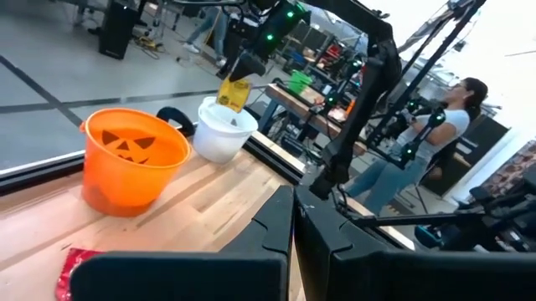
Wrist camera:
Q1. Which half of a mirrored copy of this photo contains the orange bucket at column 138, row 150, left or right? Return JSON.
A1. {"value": "right"}

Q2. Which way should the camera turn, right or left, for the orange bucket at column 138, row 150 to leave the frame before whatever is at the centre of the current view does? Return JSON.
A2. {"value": "right"}

